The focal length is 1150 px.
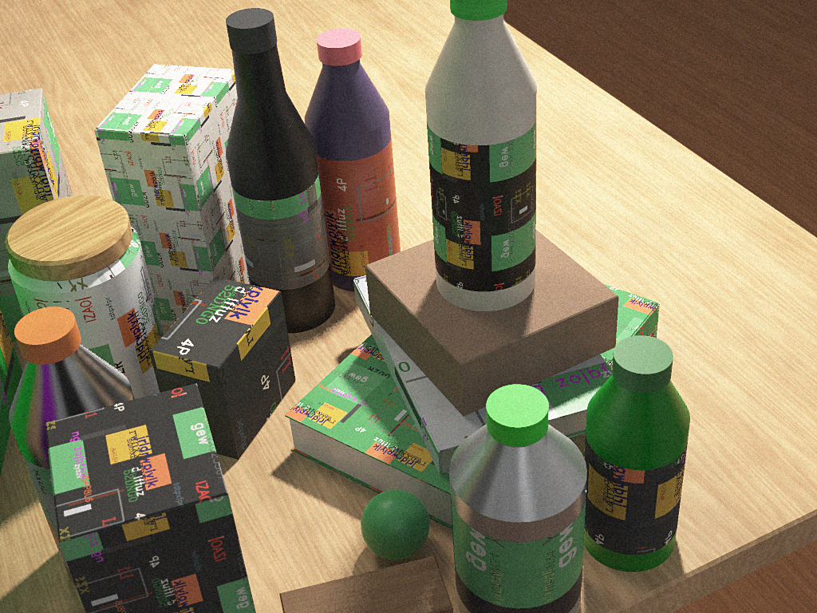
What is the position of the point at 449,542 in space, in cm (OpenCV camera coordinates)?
(2.4, 13.9, 67.8)

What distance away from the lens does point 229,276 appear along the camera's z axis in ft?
2.753

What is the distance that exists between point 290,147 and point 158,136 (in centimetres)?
8.5

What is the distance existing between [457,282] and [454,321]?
2.3 centimetres

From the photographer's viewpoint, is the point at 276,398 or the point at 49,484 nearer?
the point at 49,484

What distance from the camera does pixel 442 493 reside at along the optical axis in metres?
0.674

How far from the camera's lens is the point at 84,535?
1.449ft

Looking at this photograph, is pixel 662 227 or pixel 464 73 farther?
pixel 662 227

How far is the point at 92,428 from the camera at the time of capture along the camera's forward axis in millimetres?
487

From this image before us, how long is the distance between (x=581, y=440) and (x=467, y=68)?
0.851 feet

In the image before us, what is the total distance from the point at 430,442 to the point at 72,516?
27.3 centimetres

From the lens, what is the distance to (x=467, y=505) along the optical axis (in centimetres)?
56.6

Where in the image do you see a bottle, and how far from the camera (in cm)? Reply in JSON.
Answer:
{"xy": [353, 160], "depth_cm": 80.1}

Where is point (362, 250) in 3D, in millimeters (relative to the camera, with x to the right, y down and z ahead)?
(-34, -41, 848)

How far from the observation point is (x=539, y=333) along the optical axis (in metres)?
0.680

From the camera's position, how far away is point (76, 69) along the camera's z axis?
1.201 meters

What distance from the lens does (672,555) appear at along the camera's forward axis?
0.660m

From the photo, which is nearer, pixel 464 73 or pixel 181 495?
pixel 181 495
